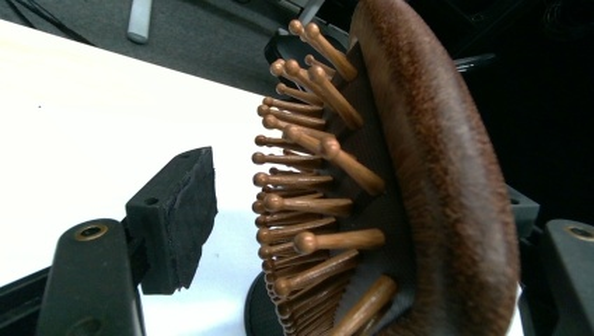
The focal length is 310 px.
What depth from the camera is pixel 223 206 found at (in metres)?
0.25

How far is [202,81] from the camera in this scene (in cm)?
34.2

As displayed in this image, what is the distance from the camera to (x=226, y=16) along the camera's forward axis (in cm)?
160.3

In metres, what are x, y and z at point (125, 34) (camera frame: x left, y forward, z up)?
(0.657, 1.154, 0.513)

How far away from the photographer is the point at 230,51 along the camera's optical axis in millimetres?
1469

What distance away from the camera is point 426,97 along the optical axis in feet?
0.15

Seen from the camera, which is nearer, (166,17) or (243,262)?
(243,262)

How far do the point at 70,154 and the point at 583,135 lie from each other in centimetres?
126.5

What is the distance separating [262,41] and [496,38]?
1105mm

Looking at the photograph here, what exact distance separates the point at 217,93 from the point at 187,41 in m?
1.16

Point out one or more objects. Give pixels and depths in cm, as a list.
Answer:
- brush (434, 175): 3.8 cm

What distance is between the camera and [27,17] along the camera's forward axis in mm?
980

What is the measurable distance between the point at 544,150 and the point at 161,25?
152.4cm

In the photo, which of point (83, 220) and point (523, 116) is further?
point (523, 116)

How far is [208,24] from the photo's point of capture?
1.48m

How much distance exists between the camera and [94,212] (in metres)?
0.19

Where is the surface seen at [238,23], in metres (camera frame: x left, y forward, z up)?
(0.314, 1.635, 0.784)

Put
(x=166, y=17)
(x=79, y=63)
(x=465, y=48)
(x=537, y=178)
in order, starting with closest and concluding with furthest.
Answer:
(x=79, y=63), (x=537, y=178), (x=465, y=48), (x=166, y=17)
